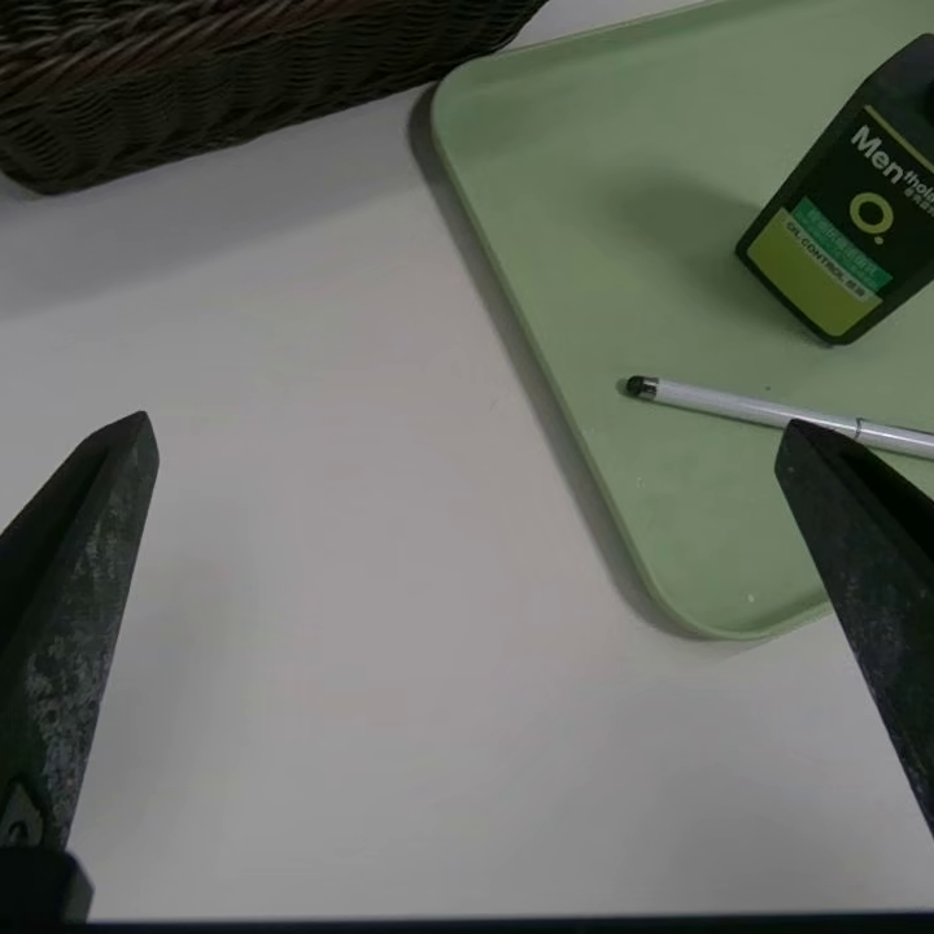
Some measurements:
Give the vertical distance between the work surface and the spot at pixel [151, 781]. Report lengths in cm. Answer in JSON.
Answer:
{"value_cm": 0.0}
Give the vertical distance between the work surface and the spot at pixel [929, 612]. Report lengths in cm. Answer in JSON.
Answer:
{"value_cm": 21.5}
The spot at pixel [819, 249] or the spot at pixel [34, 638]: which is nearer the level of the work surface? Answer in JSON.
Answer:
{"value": "spot at pixel [819, 249]"}
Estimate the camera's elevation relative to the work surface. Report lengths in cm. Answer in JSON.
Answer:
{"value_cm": 29.8}
